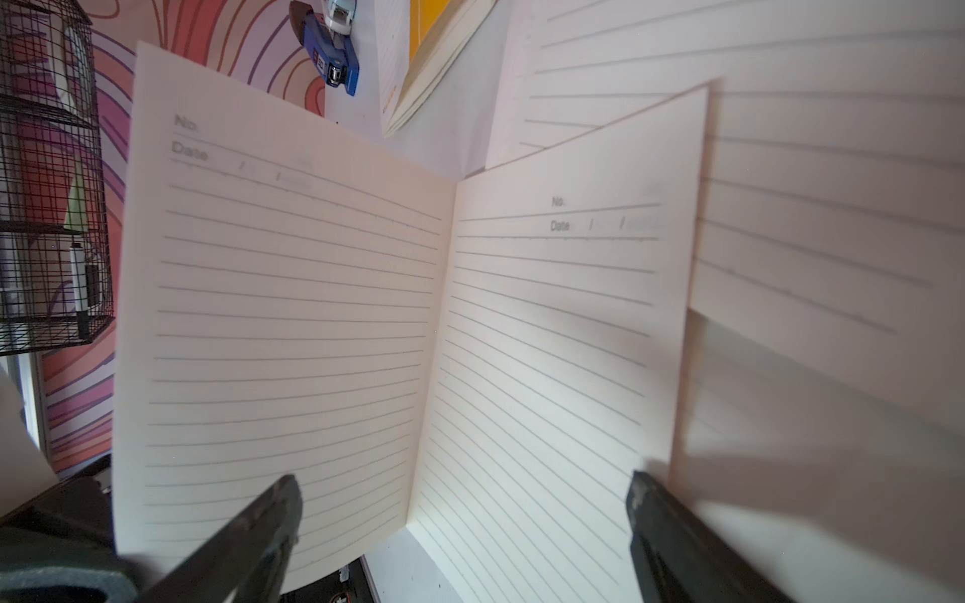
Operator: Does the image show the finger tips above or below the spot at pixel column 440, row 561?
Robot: above
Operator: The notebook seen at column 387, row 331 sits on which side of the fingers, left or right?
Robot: left
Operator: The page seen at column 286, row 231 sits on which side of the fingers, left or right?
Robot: left
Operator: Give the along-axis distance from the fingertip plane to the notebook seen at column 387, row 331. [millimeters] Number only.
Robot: 93
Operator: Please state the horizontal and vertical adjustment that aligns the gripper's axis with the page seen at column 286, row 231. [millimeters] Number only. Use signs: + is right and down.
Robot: -75, -50
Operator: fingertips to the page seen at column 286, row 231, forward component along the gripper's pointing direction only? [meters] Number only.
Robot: 0.07
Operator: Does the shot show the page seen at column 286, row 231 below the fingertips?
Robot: no
